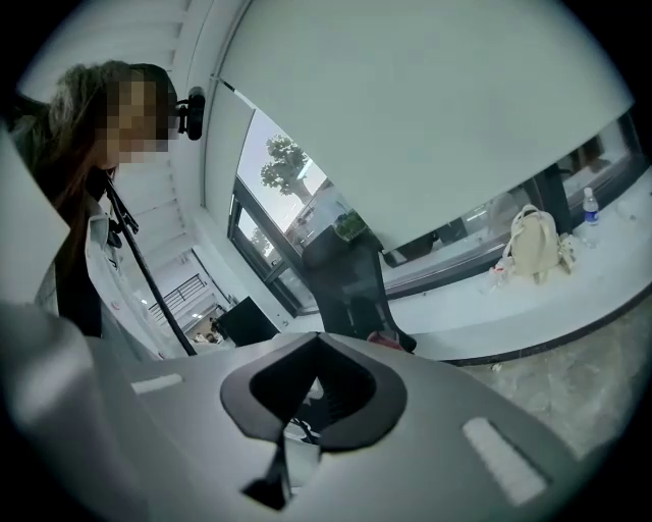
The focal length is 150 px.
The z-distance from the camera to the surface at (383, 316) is 61.6 centimetres.
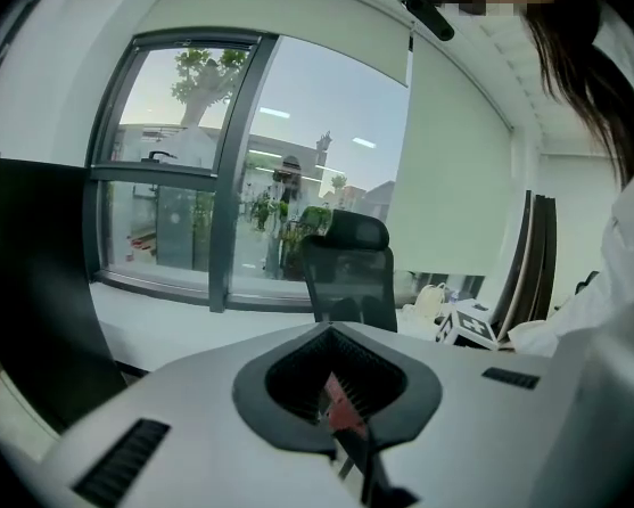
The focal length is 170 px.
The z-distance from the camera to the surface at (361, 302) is 74.7 centimetres.
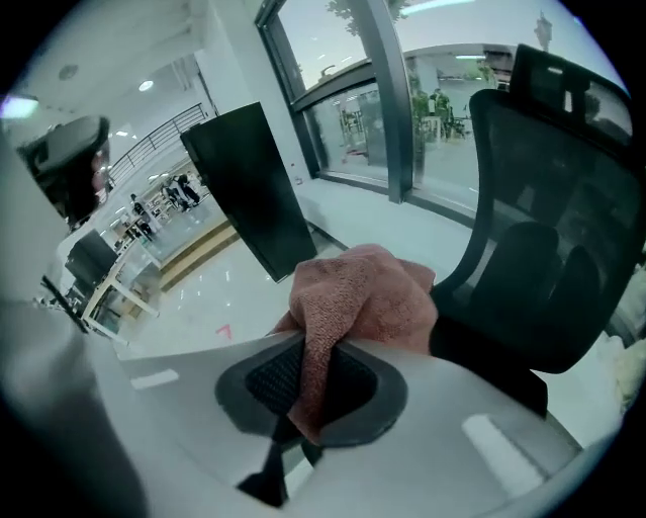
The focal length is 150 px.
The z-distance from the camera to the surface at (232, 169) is 58.4 centimetres.
